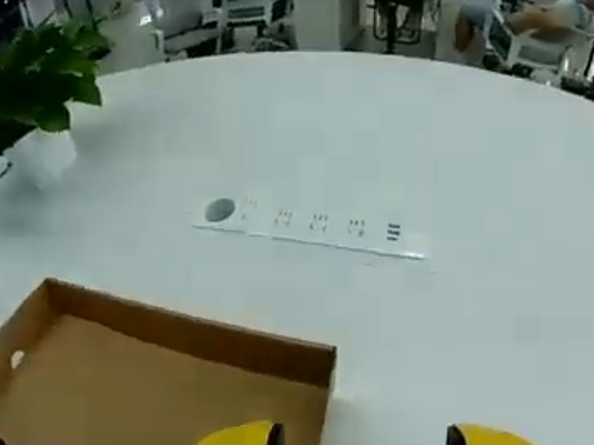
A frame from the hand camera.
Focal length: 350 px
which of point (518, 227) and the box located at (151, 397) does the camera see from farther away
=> It's point (518, 227).
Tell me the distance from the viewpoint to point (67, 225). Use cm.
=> Maybe 47.4 centimeters.
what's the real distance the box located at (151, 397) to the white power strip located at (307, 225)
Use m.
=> They're about 0.247 meters apart.
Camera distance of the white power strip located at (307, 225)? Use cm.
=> The white power strip located at (307, 225) sits about 39.9 centimeters away.
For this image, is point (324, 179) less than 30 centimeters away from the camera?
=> no
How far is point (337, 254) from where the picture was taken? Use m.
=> 0.365 meters or so.
